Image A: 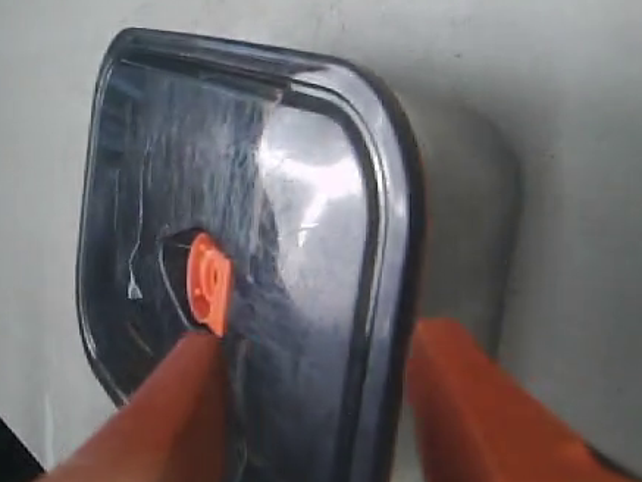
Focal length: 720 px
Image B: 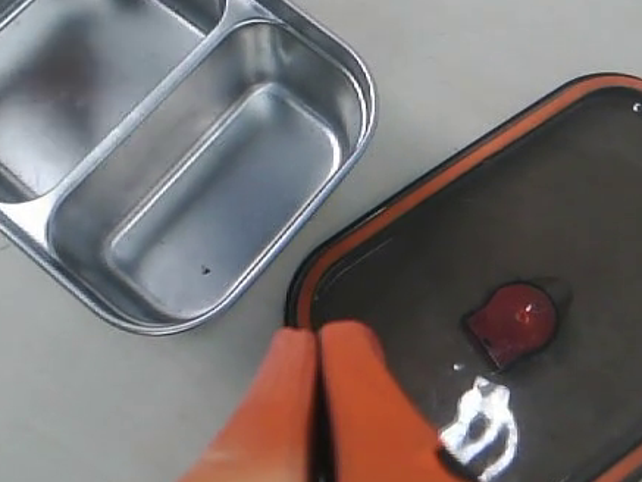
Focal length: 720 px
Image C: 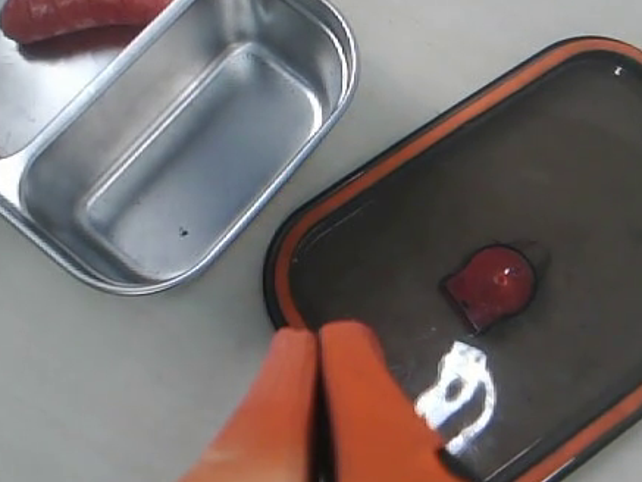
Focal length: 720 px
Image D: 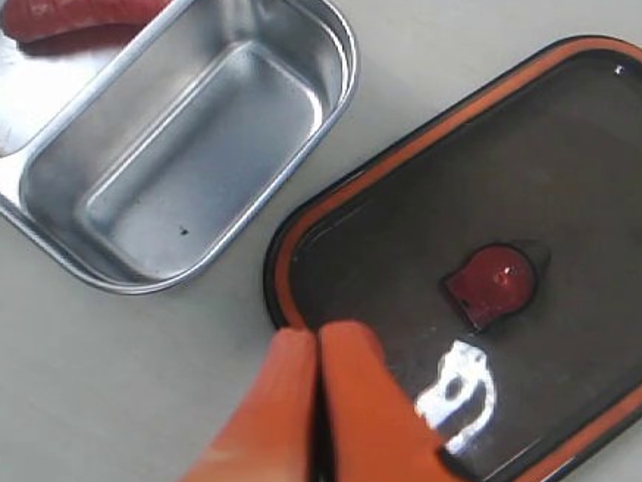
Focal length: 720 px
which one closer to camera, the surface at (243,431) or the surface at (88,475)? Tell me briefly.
The closer one is the surface at (243,431).
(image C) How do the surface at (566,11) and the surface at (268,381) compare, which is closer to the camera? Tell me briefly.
The surface at (268,381) is closer to the camera.
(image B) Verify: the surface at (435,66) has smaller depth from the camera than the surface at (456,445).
no
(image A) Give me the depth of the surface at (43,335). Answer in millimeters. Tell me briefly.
It's roughly 692 mm from the lens.
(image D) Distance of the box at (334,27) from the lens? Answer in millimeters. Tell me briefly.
Around 308 mm.
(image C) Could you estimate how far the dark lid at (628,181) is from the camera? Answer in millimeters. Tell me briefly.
Approximately 353 mm.
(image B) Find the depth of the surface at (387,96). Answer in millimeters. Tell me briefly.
375 mm from the camera.
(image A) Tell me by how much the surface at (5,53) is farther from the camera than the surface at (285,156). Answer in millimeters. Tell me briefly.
About 542 mm.
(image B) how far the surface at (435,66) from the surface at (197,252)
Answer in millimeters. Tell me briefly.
It comes to 157 mm.
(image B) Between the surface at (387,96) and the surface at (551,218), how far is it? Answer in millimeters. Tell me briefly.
Around 103 mm.
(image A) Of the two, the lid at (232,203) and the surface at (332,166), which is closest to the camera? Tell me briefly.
The surface at (332,166) is closest.
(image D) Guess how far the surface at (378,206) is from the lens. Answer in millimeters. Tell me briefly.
Roughly 349 mm.
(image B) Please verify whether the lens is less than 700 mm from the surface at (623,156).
yes
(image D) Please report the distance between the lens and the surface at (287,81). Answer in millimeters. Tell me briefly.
363 mm.
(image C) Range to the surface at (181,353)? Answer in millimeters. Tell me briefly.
334 mm or so.
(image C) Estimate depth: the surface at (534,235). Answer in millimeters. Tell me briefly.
347 mm from the camera.
